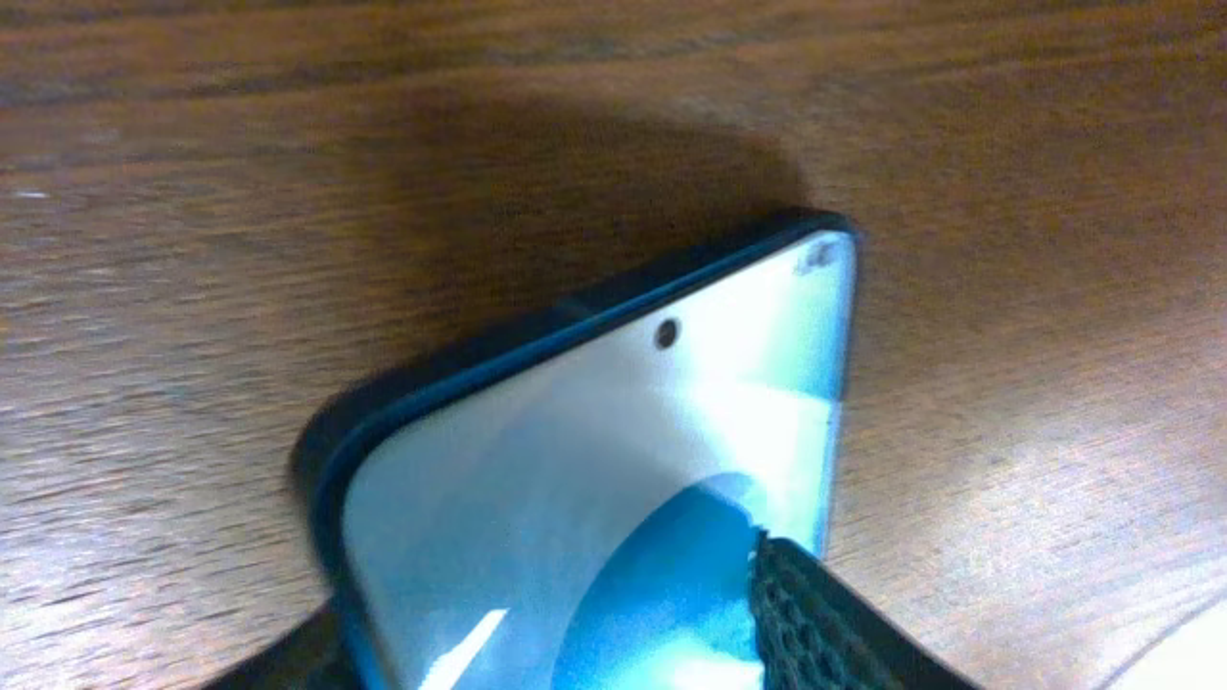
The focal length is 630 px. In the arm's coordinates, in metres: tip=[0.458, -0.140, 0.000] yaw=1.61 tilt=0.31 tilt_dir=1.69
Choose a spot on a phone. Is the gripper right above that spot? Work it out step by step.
Phone: at (547, 478)
Spot straight below the gripper: (608, 566)
Gap right in the image ≈ -0.009 m
Gap up in the image ≈ 0.022 m
Image right, in the arm's axes = (cos(yaw), sin(yaw)) = (cos(1.61), sin(1.61)) = (-0.039, 0.999)
Image up, in the arm's axes = (-sin(yaw), cos(yaw)) = (-0.999, -0.039)
Move = gap right * image right + gap up * image up = -0.009 * (-0.039, 0.999) + 0.022 * (-0.999, -0.039) = (-0.022, -0.010) m
New position = tip + move = (0.458, -0.140) + (-0.022, -0.010) = (0.436, -0.150) m
Length of the move = sqrt((-0.022)^2 + (-0.010)^2) = 0.024 m
Lined up (within 0.02 m)? 0.024 >= 0.02, so no
